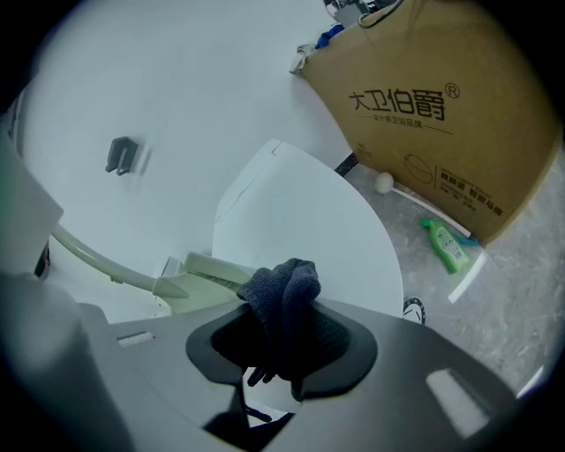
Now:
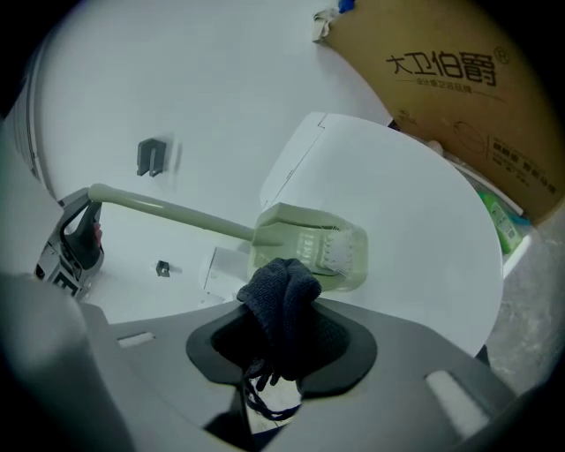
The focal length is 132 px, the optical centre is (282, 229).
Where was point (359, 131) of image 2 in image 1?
[296, 161]
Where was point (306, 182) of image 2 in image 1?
[249, 202]
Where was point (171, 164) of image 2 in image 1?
[139, 166]
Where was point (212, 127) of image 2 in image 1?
[182, 138]
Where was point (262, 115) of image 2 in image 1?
[230, 134]
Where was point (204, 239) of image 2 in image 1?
[160, 247]
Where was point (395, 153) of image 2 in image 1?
[314, 182]
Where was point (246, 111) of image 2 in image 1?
[216, 129]
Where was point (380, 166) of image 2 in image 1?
[299, 193]
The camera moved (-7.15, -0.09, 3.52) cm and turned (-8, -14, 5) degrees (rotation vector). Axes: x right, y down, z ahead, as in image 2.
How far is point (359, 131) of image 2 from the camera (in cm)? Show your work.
Same point in image 1: (296, 161)
Lens distortion: too large to triangulate
Depth ≈ 20.0 cm
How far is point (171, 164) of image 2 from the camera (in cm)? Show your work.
Same point in image 1: (139, 166)
Lens distortion: too large to triangulate
Depth ≈ 53.0 cm
